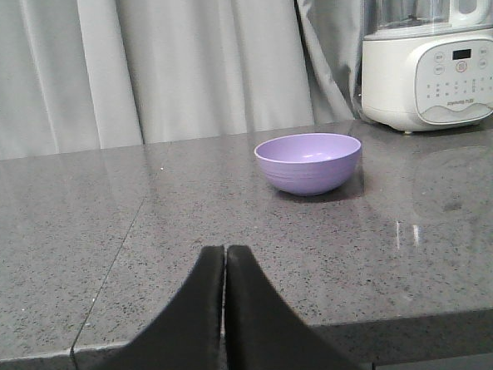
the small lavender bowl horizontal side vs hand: Right
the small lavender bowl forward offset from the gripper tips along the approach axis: 34.2 cm
